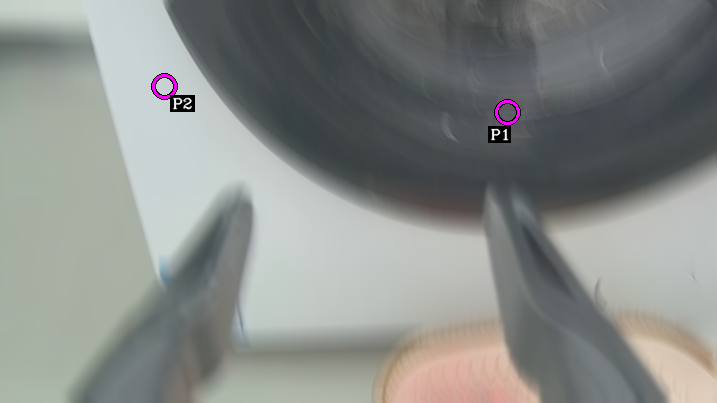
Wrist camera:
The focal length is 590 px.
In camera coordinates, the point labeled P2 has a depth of 43.4 centimeters.
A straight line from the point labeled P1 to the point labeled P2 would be 25.8 centimeters long.
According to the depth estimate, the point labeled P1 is 44.3 centimeters from the camera.
